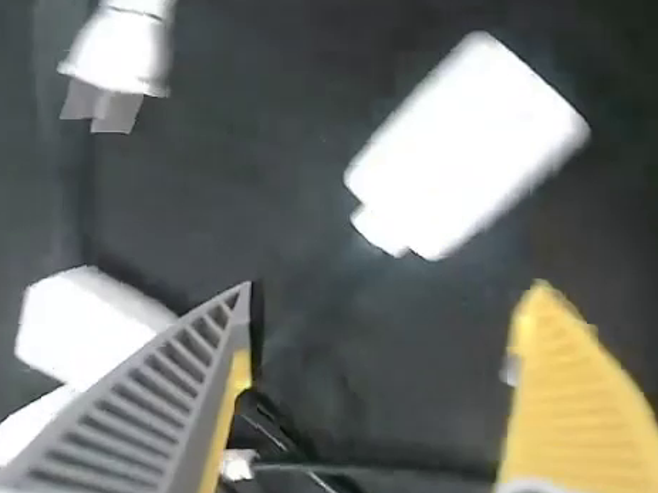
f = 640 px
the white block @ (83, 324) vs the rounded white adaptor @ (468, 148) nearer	rounded white adaptor
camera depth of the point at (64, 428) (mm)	88
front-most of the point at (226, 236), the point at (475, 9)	point at (475, 9)
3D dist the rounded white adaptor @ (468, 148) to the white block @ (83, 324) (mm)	131
